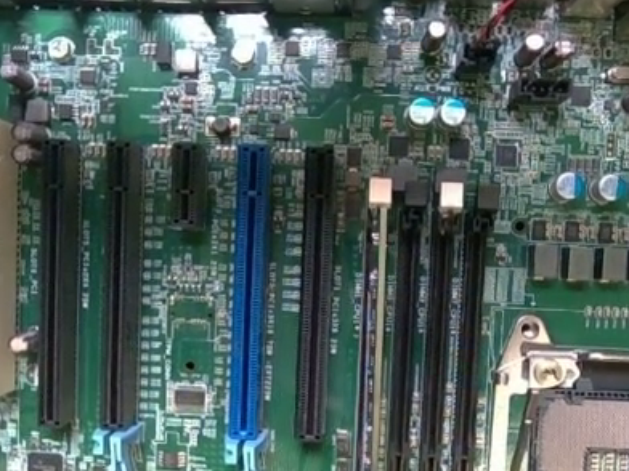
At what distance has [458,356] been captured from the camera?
19.7 centimetres

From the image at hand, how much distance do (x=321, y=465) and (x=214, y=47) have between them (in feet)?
0.453

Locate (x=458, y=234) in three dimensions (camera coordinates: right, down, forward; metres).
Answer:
(0.045, 0.000, 0.197)

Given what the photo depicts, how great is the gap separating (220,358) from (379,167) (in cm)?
7.9

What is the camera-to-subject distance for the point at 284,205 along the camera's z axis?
20.2cm

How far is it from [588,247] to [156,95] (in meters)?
0.143

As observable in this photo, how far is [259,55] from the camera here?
205 mm

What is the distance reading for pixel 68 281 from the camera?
0.660ft

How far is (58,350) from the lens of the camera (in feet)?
0.636

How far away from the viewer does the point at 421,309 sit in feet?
0.648

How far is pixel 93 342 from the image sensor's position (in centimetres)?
20.3

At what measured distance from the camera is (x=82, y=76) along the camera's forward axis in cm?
20.6

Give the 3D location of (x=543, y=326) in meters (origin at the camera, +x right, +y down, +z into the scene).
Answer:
(0.072, 0.029, 0.196)

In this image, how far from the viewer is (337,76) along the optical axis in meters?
0.203

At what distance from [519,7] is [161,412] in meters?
0.170

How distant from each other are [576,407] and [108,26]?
19.2 cm

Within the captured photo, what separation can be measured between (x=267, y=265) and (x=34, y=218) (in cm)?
7.7

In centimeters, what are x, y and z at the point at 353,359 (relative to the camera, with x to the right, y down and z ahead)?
(1.3, 4.0, 19.9)
